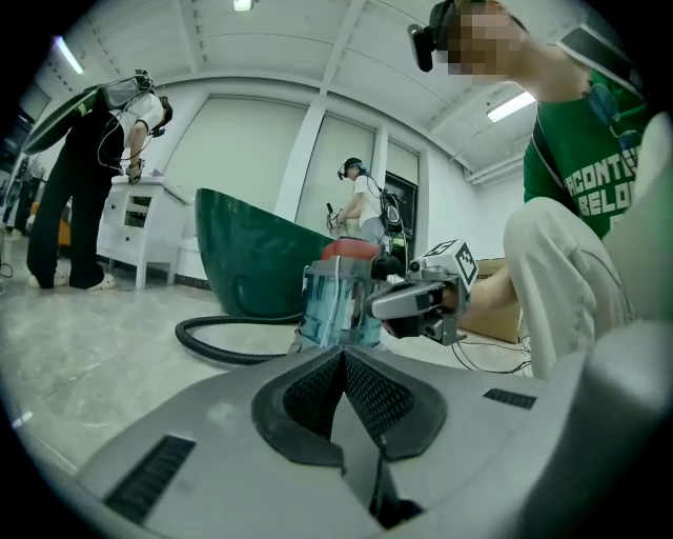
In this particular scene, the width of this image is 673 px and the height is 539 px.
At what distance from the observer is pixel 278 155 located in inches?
62.37

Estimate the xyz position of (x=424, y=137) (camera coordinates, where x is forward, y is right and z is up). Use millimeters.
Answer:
(2022, 1432, 2197)

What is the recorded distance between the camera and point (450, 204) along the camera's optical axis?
2159 millimetres

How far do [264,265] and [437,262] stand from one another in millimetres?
764

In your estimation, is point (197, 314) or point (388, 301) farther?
point (197, 314)

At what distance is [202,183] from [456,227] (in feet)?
11.54

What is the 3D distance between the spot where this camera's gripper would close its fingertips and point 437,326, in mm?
176

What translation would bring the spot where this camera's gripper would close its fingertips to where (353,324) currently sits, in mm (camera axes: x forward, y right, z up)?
(347, 38, -112)

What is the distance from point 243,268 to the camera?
73.4 centimetres

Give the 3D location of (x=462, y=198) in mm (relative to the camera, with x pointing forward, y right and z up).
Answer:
(2279, 2193, 1251)

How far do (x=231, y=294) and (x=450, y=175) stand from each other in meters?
3.42

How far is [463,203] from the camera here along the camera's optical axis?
2275 millimetres

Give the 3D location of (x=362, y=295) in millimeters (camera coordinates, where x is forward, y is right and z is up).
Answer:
(462, 70, -78)

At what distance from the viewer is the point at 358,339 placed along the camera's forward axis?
0.47 m

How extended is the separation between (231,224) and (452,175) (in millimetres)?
3320

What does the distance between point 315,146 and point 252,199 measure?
1.03 m

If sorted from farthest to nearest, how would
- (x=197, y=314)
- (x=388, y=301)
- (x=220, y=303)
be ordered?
(x=220, y=303)
(x=197, y=314)
(x=388, y=301)

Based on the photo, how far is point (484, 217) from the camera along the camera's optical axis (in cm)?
245.9

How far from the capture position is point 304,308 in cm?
54.2

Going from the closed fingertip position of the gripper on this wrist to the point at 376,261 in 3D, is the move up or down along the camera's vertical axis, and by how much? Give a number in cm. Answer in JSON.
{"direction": "up", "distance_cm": 7.4}

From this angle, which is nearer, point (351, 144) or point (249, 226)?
point (249, 226)

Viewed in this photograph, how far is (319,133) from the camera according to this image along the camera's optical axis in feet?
5.66

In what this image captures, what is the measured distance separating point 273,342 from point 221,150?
218.1cm

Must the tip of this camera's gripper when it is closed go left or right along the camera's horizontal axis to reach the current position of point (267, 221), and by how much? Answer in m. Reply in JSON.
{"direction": "left", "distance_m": 0.362}

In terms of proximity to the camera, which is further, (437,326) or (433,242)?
(433,242)

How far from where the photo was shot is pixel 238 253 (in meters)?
0.71

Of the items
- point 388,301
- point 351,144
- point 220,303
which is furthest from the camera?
point 351,144
